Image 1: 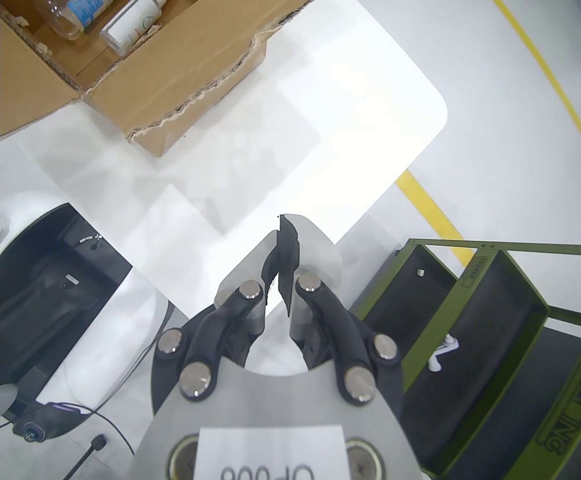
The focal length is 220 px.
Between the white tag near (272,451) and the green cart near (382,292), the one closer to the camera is the white tag.
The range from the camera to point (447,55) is 110.0 centimetres.
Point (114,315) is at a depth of 57.0 centimetres.
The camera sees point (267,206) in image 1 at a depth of 35.0 centimetres.
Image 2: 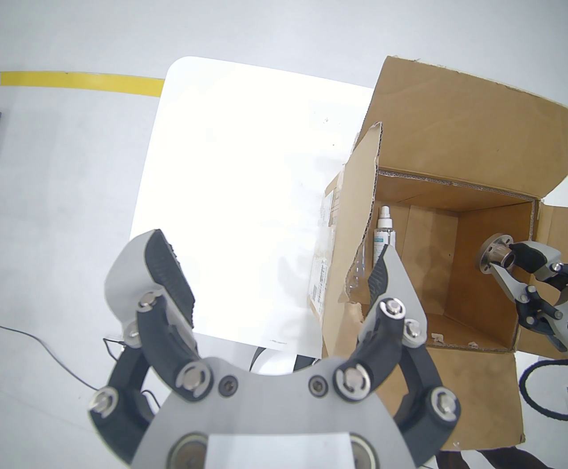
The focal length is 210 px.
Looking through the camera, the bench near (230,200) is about 44.9 centimetres away.
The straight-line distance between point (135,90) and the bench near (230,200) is 114.7 centimetres.
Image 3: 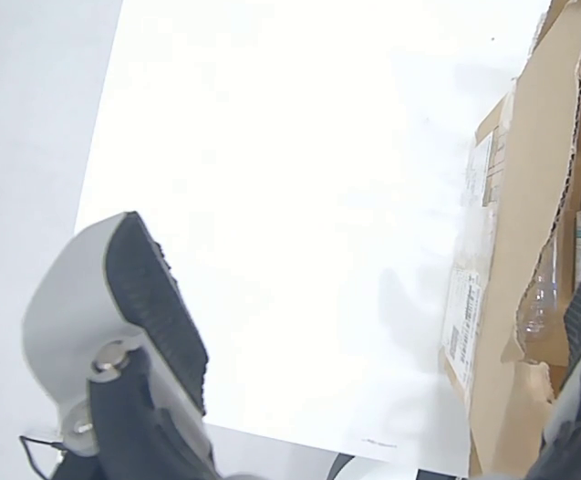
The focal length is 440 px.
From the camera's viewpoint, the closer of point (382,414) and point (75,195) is point (382,414).
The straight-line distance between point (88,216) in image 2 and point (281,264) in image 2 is 119.9 centimetres.
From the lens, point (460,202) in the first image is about 110.9 centimetres away.
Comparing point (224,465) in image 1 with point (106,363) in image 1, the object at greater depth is point (106,363) in image 1.
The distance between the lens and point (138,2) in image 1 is 28.2 centimetres.
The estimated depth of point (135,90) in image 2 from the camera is 107.4 centimetres.
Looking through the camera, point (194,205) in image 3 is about 47.8 centimetres away.
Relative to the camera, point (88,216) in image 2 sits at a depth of 107.4 centimetres.
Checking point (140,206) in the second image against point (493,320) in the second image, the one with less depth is point (493,320) in the second image.
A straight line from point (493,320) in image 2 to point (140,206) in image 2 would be 69.5 centimetres long.
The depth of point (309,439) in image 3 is 46.2 centimetres.
